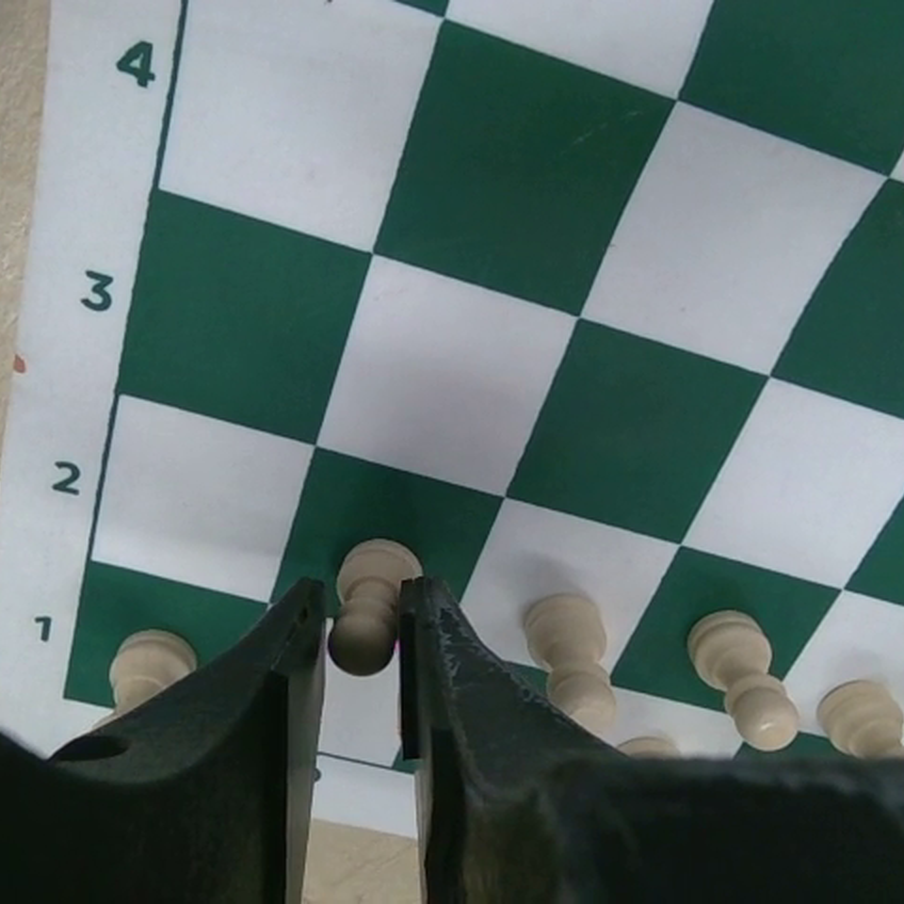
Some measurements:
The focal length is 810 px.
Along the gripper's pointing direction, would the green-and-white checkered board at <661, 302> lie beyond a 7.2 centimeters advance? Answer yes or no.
no
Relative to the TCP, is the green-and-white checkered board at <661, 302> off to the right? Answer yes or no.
yes
